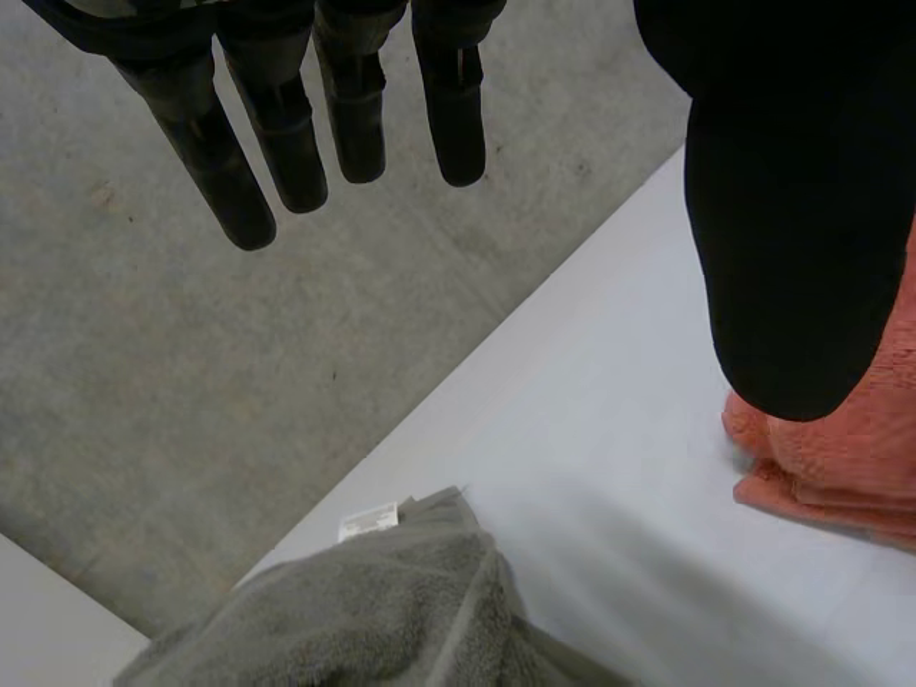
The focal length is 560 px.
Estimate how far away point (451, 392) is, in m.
0.66
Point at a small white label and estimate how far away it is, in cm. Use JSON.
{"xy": [379, 518], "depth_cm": 40.7}
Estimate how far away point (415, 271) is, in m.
0.70
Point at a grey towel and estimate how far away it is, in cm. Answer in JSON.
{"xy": [408, 604], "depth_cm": 27.0}
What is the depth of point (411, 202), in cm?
68.8
